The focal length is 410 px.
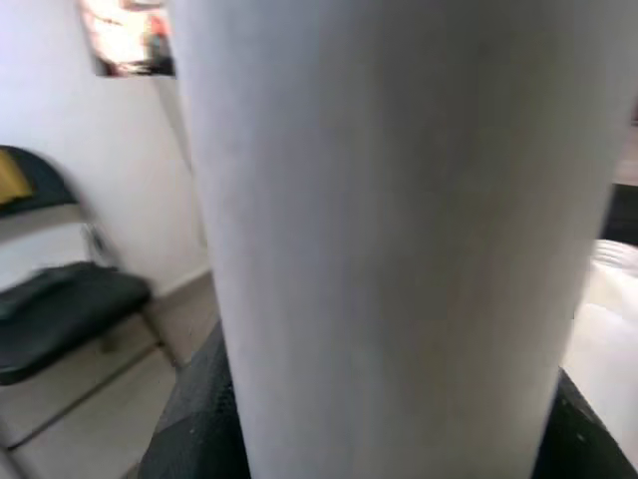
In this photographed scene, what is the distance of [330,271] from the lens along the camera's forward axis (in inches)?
1.96

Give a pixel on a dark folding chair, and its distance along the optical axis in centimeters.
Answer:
(60,299), 88.0 centimeters

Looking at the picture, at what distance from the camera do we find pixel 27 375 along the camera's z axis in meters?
0.805

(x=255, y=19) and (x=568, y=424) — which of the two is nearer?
(x=255, y=19)

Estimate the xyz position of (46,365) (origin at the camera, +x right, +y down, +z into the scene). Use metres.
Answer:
(-0.559, 0.269, 0.823)

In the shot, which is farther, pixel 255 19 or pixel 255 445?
pixel 255 445

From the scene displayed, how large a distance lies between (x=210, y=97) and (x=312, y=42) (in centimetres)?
1.5

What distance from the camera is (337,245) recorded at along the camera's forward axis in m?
0.048

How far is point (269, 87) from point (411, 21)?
1.6 cm

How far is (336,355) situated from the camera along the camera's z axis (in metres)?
0.054

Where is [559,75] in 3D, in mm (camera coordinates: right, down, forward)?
(25, -16, 42)

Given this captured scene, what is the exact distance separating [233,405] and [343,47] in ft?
0.176

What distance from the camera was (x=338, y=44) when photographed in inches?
1.58

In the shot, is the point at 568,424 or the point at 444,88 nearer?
the point at 444,88

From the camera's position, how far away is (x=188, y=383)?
66 millimetres

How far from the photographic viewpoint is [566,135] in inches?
1.76

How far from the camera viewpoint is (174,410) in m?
0.063

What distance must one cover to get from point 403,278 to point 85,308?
3.234 feet
